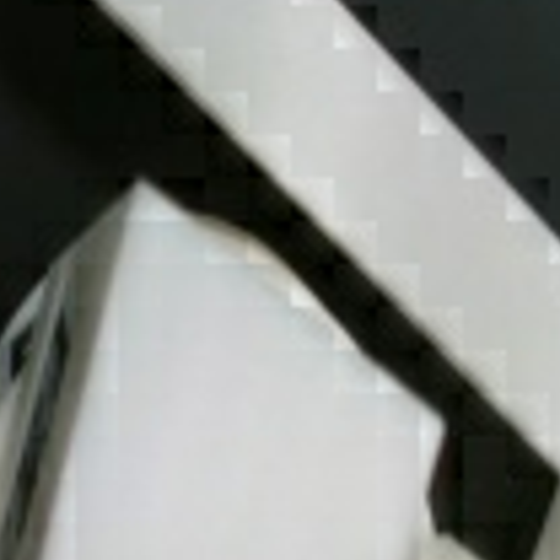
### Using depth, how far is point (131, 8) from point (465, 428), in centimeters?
10.1 cm.

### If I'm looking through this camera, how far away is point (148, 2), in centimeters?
14.1 cm.

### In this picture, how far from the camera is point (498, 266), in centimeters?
16.4 cm.

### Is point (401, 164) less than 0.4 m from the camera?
Yes.

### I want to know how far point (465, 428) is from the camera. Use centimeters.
20.2 cm.

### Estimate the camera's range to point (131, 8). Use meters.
0.140 m.

